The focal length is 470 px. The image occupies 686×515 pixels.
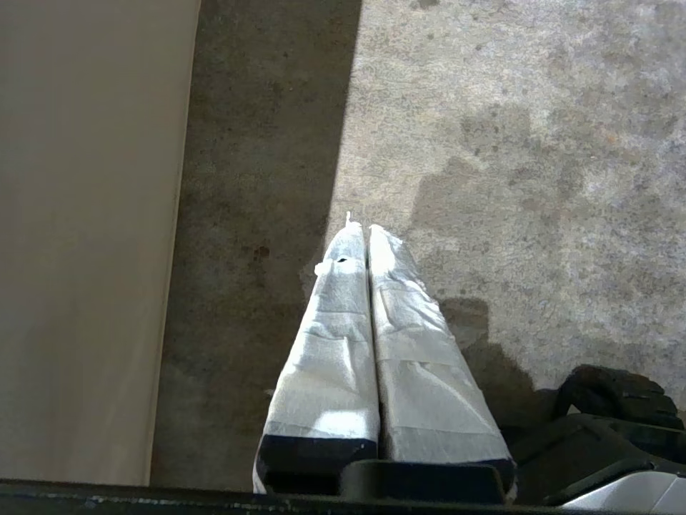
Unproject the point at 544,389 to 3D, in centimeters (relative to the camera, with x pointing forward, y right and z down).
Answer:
(58.1, 24.7, 16.4)

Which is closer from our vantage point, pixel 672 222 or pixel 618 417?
pixel 618 417

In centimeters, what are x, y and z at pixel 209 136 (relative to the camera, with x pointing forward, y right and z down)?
(51.6, -15.2, -13.5)

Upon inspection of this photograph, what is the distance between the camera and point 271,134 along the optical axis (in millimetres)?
519

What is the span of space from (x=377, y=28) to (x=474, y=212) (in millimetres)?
229

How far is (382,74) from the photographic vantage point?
51.6cm

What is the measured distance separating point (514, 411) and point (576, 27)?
1.471 ft

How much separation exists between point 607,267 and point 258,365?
0.432m

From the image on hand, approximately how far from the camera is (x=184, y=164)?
0.518 metres

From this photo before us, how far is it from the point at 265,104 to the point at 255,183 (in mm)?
87

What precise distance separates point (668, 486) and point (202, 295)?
1.509 feet

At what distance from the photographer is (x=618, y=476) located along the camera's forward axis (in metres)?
0.324

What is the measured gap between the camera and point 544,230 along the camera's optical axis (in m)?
0.550

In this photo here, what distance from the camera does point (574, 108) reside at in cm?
53.0

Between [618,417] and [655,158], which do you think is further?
[655,158]

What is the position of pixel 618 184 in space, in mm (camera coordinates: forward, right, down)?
(545, 314, -82)

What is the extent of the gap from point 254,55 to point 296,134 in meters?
0.095

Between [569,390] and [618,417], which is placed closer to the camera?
[618,417]

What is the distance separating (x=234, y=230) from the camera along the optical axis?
0.533 m

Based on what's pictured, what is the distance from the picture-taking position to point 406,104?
1.713 ft

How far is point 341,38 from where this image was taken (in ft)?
1.670
